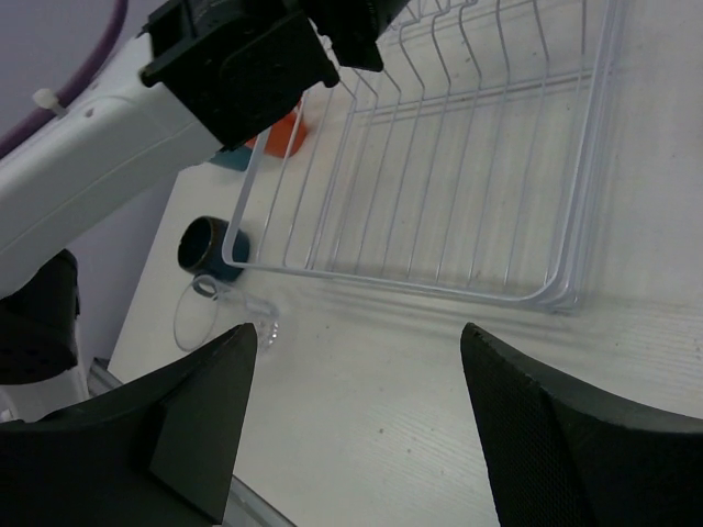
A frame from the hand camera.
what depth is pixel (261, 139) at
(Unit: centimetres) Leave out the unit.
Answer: 43.4
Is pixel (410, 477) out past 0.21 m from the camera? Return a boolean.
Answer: True
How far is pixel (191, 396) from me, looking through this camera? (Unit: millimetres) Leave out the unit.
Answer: 91
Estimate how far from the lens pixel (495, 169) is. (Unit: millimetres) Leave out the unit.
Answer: 382
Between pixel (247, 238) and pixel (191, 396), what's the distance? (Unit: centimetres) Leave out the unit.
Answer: 51.7
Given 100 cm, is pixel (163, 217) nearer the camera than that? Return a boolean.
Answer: True
